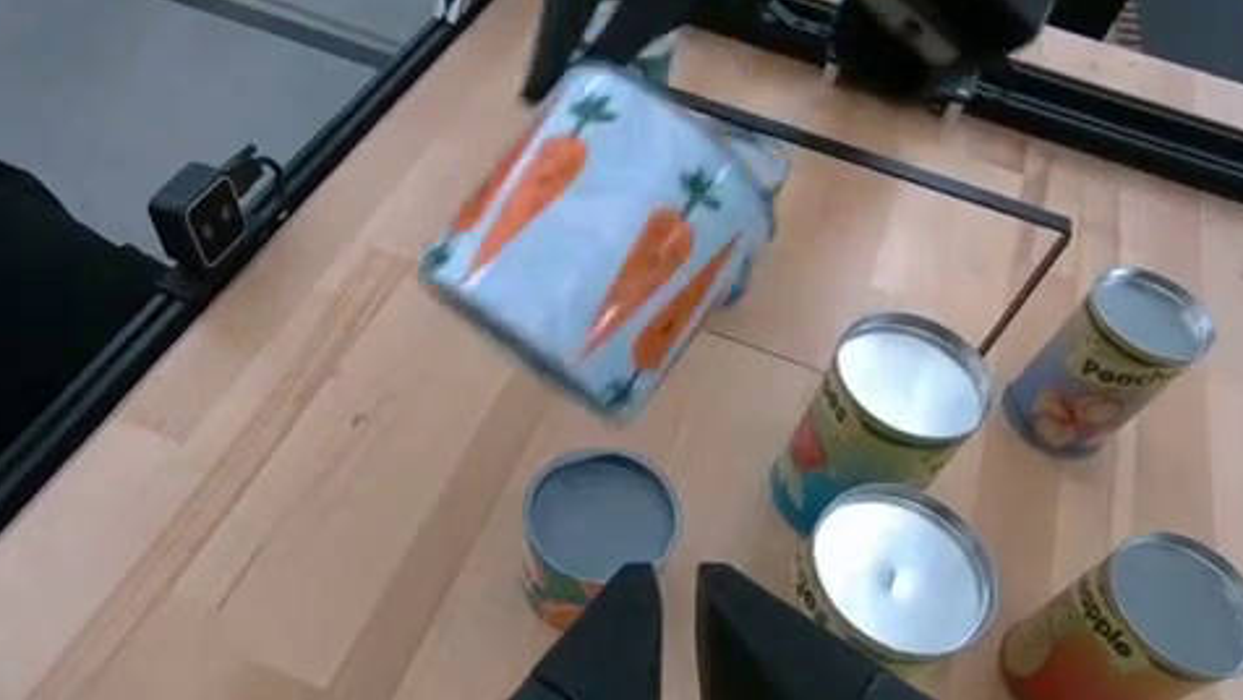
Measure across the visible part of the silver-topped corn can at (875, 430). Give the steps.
Real size ≈ 5.9 cm
Endpoints: (815, 399), (942, 466)
Apparent size = √((942 − 815)² + (466 − 399)²) = 144 px
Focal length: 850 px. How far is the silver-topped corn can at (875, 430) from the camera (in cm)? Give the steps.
Depth = focal length × real size ÷ apparent size = 850 × 5.9 ÷ 144 = 34.8 cm
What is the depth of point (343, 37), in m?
2.04
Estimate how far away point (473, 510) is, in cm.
45.7
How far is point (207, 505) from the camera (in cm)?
44.3
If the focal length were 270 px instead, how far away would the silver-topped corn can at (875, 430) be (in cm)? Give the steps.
Depth = focal length × real size ÷ apparent size = 270 × 5.9 ÷ 144 = 11.1 cm
